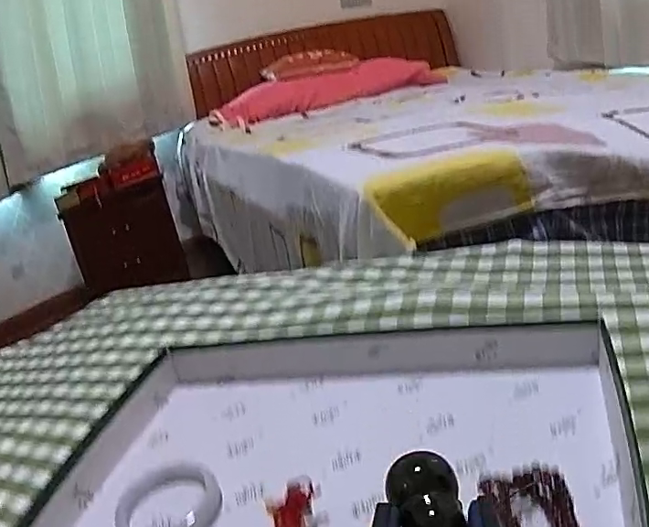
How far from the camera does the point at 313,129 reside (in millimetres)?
1359

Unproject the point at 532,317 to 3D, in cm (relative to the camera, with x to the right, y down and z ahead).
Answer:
(15.5, 3.8, 39.9)

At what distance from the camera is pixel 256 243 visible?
1248mm

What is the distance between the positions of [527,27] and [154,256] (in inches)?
74.66

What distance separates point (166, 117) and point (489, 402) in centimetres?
238.5

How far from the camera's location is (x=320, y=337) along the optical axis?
1.291 ft

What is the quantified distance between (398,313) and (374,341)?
0.268ft

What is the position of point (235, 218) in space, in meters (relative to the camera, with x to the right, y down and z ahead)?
(-0.228, -0.119, 1.424)

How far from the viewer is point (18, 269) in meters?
2.422

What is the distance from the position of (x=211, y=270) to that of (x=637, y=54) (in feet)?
6.256

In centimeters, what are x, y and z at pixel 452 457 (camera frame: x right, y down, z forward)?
(6.9, 10.4, 28.5)

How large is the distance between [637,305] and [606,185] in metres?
0.409

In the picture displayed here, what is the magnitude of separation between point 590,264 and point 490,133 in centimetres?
38.9

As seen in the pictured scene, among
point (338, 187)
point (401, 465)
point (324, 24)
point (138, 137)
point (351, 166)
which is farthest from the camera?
point (324, 24)

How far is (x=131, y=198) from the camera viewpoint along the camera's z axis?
221.0 cm

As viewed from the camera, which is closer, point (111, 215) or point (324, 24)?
point (111, 215)

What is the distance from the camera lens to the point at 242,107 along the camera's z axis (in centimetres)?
225.8

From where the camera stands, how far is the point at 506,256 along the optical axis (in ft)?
1.853

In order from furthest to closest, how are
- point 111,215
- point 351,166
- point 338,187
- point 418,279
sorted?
point 111,215, point 351,166, point 338,187, point 418,279

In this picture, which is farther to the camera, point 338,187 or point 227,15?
point 227,15

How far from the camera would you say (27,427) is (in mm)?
451

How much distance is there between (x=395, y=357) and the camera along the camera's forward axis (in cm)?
37.3

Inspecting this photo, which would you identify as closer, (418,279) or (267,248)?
(418,279)
